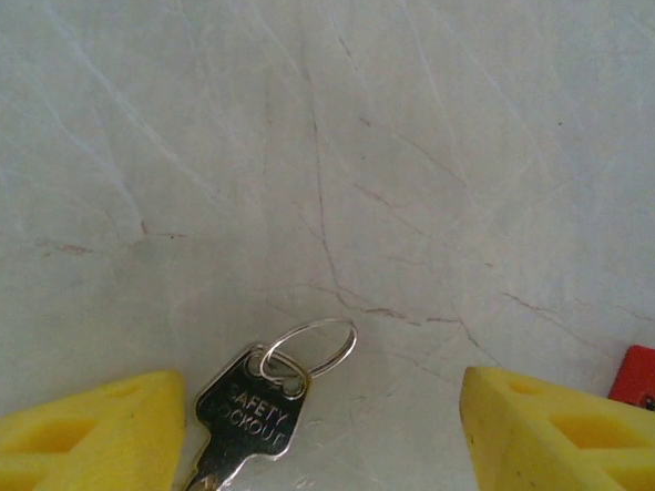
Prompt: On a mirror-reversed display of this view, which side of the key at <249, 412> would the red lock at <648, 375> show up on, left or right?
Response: Left.

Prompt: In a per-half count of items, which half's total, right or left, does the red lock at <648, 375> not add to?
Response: Left.

